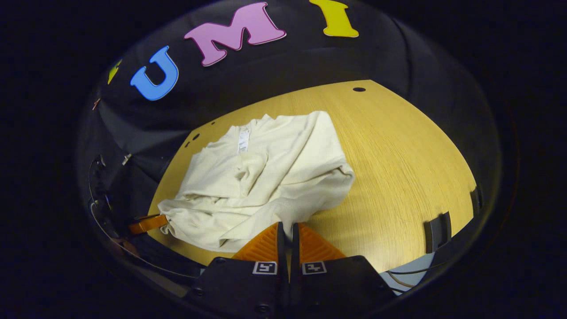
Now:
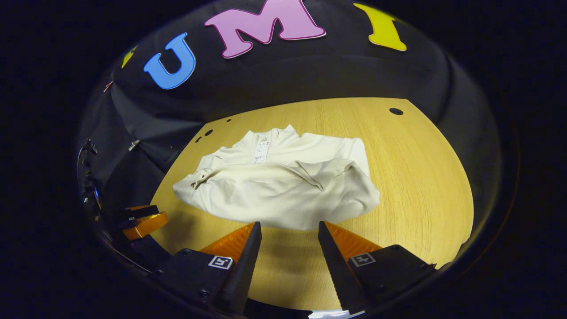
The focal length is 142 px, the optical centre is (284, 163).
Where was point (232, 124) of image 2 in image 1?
[216, 126]
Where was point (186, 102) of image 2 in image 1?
[172, 111]
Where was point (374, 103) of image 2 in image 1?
[339, 87]
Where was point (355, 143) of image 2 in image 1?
[320, 114]
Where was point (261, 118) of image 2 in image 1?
[241, 115]
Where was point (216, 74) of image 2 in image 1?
[197, 82]
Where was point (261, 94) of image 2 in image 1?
[238, 94]
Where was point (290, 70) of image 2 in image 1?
[260, 70]
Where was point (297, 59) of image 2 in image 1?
[264, 60]
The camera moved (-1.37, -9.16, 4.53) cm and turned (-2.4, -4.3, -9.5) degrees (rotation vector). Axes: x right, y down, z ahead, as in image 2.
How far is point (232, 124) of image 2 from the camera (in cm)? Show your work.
Match in image 1: (216, 126)
Lens distortion: too large to triangulate
Estimated depth ≈ 63.1 cm
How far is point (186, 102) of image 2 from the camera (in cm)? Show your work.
Match in image 1: (172, 111)
Lens distortion: too large to triangulate
Estimated depth ≈ 54.5 cm
